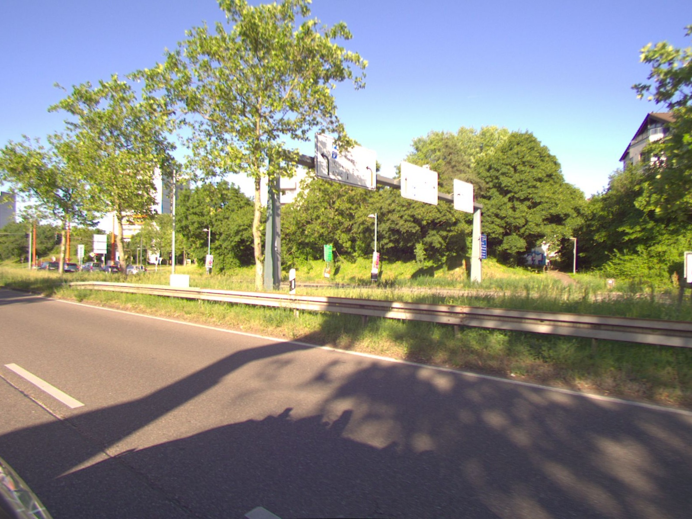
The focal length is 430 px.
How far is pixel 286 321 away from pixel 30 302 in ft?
41.0

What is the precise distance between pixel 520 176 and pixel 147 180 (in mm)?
30581

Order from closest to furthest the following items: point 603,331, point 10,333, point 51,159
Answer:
point 603,331 < point 10,333 < point 51,159

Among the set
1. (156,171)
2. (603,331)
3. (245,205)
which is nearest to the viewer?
(603,331)

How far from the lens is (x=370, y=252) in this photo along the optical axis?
4746 centimetres

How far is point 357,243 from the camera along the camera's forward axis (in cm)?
4636

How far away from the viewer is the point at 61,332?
9.35 m

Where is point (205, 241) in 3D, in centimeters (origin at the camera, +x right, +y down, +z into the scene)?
(-2269, -279, 6937)

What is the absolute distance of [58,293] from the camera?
1756 centimetres

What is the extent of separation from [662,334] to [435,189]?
22.7 metres

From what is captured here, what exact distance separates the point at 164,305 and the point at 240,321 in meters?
4.12

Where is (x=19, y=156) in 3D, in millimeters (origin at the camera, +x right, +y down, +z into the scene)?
(-20721, -6351, 27264)

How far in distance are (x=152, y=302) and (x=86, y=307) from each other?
2858 mm

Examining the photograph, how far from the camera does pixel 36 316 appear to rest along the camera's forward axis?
11.7 meters

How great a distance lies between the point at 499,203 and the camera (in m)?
38.0

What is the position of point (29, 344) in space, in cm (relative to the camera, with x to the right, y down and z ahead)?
(-579, 152, 788)

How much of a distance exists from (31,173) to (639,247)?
137ft

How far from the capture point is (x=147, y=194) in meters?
22.5

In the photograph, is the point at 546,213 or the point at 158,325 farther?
the point at 546,213

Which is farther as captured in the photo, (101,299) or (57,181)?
(57,181)

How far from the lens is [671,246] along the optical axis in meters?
29.1

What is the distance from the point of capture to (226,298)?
11.3 m

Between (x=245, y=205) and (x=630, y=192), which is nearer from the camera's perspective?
(x=630, y=192)
